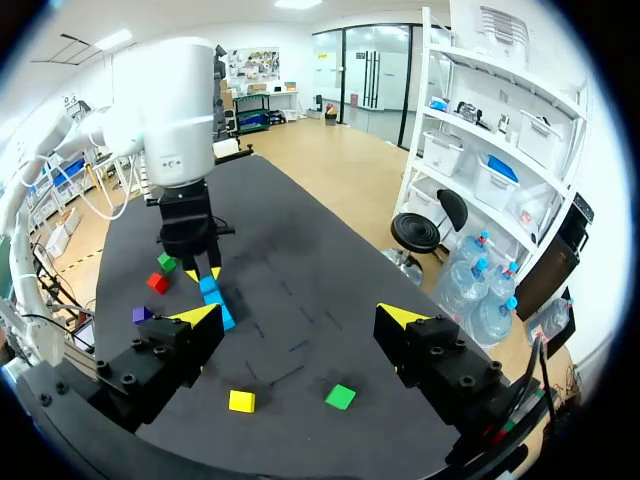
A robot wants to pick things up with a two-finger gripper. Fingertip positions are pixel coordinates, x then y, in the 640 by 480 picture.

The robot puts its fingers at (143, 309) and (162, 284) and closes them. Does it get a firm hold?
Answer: No

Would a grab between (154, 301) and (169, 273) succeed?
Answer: Yes

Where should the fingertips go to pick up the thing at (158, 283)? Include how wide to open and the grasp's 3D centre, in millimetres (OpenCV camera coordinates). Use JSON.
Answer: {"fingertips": [[150, 299], [168, 273]], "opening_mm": 74, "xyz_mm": [-314, 113, 362]}

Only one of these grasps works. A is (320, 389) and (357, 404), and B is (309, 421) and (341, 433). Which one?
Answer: A

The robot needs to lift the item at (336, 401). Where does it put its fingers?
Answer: [[323, 389], [355, 405]]

